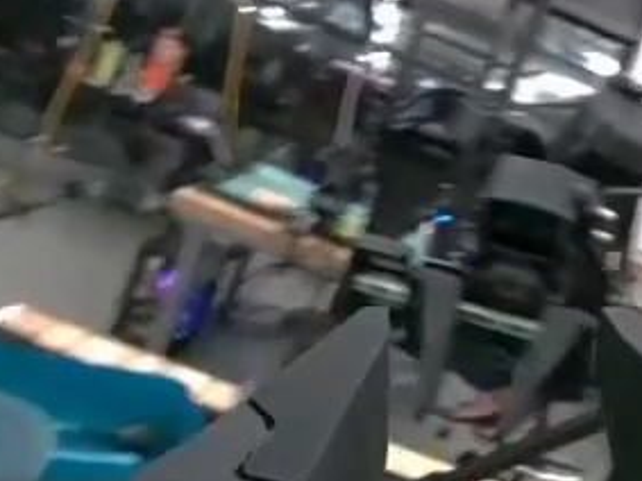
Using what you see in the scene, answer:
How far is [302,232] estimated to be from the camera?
6.855ft

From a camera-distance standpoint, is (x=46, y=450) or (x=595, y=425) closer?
(x=46, y=450)

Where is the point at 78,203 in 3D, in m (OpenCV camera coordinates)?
(-1.364, -0.220, 4.431)

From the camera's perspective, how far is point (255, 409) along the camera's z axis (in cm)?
7.5

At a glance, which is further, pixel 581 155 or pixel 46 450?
pixel 46 450

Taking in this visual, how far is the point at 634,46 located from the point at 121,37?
3.34m

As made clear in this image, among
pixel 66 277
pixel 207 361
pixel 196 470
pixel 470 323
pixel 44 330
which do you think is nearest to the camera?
pixel 196 470

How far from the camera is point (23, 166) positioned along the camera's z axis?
4630 millimetres

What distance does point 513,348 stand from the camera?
36.4 cm

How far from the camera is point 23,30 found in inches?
157.56

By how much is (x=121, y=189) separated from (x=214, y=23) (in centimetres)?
120.5

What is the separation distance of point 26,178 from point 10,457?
4228mm

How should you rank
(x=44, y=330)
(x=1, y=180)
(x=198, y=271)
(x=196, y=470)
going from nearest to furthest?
(x=196, y=470) < (x=44, y=330) < (x=198, y=271) < (x=1, y=180)

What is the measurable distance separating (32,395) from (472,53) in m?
4.57

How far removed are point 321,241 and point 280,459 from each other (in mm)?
2020

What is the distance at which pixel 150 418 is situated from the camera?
2.535ft

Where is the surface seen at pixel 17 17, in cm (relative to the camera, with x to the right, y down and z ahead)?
(-154.6, -115.7, 398.9)

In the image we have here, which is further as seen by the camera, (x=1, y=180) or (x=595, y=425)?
(x=1, y=180)

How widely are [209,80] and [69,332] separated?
400.9 cm

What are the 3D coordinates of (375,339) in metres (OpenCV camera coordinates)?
(0.007, 0.013, 0.094)

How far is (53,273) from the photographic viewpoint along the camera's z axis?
337.3 centimetres

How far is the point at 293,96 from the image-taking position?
491.4 cm

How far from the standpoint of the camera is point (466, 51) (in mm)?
4883
